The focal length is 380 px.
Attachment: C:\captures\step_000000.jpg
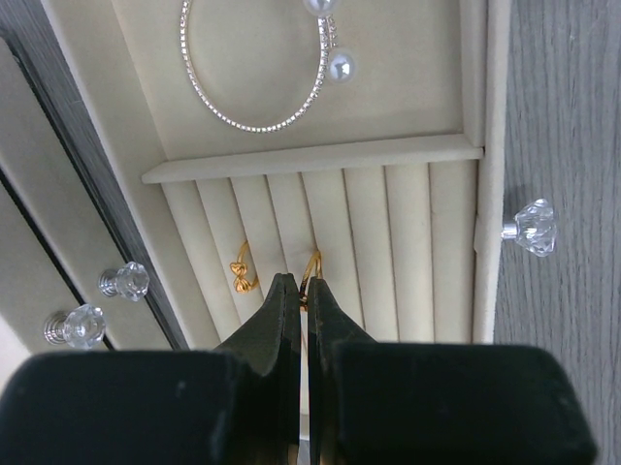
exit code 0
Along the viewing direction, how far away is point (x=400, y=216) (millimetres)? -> 136
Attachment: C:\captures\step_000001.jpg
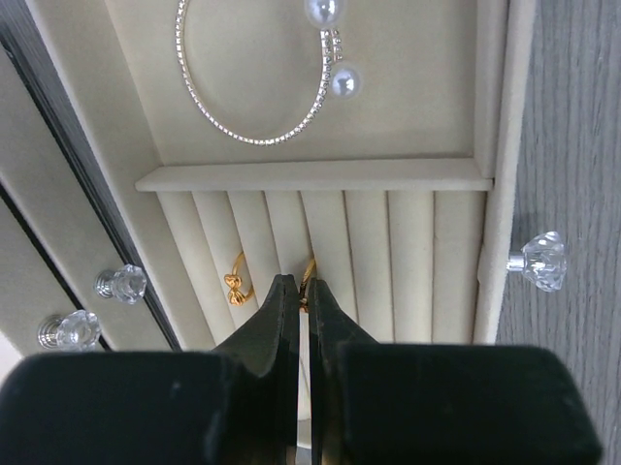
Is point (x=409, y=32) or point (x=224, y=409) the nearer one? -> point (x=224, y=409)
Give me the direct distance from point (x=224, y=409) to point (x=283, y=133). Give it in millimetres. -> 112
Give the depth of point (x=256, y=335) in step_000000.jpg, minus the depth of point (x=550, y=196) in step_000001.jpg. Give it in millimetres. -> -37
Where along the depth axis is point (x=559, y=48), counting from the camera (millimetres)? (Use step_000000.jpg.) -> 113
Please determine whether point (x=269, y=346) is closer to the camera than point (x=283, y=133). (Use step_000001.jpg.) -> yes
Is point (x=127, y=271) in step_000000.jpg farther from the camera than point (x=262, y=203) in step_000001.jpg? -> yes
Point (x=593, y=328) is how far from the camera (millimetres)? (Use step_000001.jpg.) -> 144
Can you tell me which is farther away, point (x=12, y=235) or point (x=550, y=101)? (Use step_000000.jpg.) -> point (x=12, y=235)
